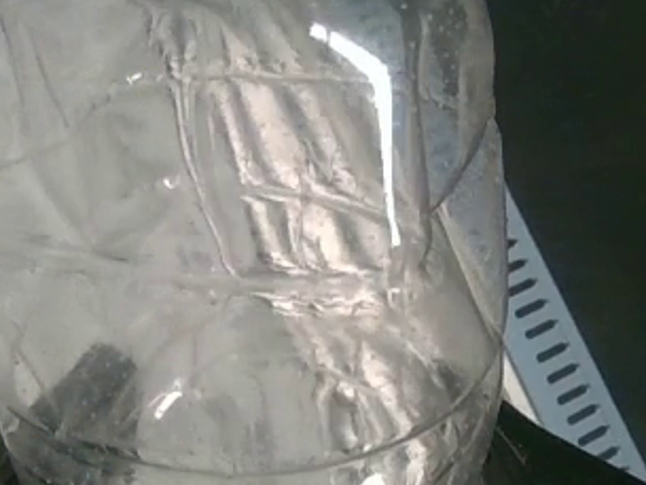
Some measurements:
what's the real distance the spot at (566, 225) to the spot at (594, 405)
about 9.0 cm
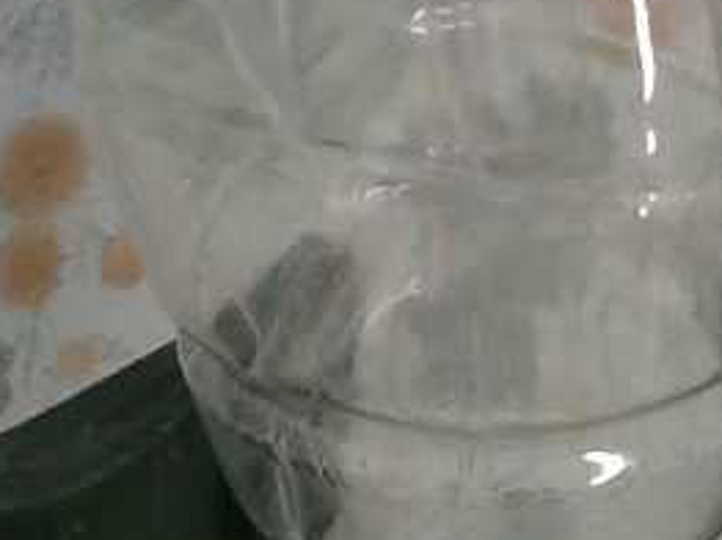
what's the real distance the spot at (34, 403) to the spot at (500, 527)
about 37.1 cm
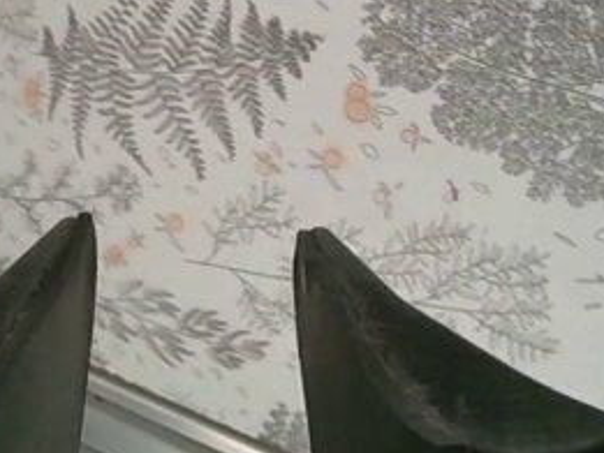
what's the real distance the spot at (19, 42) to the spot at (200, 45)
about 11.3 cm
